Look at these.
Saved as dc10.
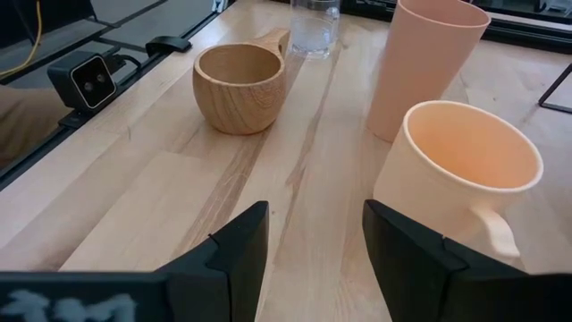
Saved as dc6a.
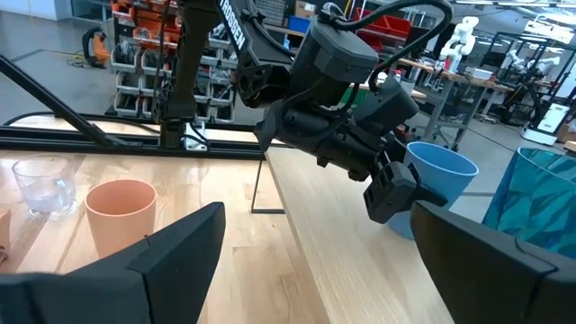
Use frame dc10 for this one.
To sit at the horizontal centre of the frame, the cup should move left.
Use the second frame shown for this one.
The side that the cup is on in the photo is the left.
